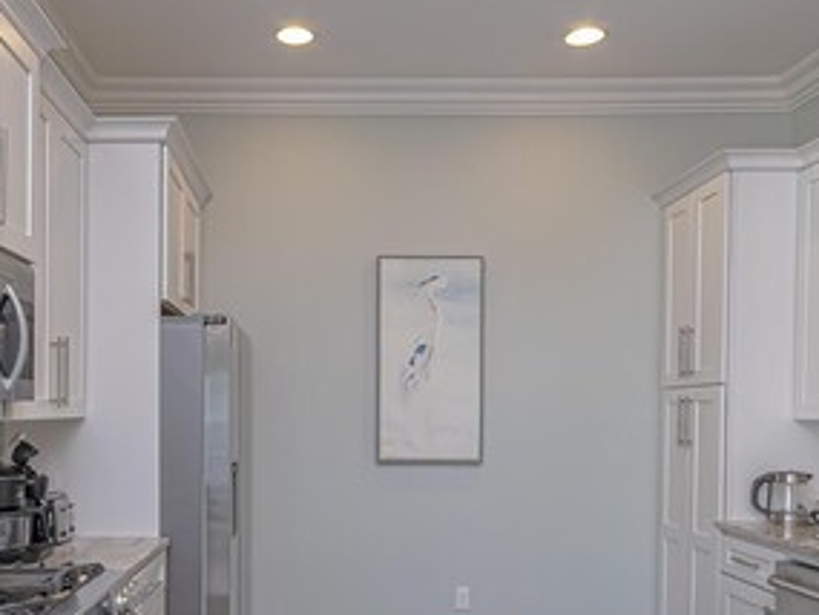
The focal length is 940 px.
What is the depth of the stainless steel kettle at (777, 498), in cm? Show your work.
Endpoints: (748, 495), (808, 495)
Real size ≈ 23.9 cm
Apparent size = 808 - 748 = 60 px
Depth = focal length * real size / apparent size = 940 * 23.9 / 60 = 374.4 cm
